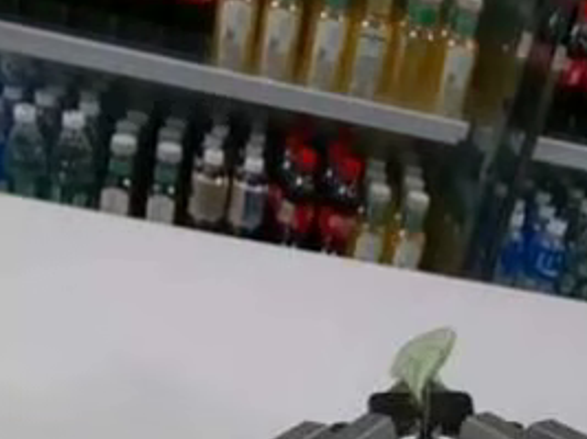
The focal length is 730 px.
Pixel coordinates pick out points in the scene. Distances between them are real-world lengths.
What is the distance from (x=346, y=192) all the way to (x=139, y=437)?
0.945m

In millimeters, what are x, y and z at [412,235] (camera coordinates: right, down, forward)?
(215, 29, 1282)

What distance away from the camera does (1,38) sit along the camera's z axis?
44.77 inches

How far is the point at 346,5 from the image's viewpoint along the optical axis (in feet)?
3.777

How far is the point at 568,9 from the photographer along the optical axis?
3.378 feet

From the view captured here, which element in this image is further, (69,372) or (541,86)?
(541,86)

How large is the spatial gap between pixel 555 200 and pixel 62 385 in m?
1.246

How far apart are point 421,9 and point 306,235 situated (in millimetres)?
430

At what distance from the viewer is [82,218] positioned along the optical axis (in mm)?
484

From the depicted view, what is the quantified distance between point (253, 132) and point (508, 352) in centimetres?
98.7

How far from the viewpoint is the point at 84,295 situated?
16.08 inches

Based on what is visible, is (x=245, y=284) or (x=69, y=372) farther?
(x=245, y=284)

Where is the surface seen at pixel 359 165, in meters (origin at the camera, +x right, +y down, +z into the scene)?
(0.116, -0.092, 1.239)

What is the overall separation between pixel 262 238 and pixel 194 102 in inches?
12.69

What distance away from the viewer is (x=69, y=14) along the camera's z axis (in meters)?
1.158

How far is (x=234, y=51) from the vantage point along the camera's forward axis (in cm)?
116.8

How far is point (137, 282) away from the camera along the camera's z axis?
43.2 centimetres

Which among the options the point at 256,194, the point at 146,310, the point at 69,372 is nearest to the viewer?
the point at 69,372

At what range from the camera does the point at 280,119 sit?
140.5 cm

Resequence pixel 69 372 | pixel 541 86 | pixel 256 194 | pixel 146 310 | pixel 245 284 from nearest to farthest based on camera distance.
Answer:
pixel 69 372
pixel 146 310
pixel 245 284
pixel 541 86
pixel 256 194

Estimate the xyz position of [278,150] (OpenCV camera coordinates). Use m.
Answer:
(-0.024, -0.126, 1.337)

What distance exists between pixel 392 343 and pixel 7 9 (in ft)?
3.151
